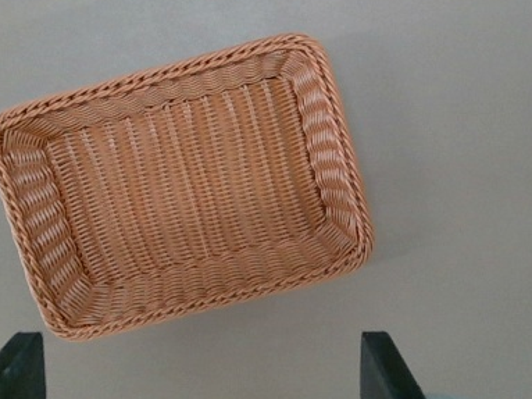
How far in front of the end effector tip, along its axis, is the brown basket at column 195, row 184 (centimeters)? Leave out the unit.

41.6

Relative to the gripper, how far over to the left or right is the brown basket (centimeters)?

left: 3.6

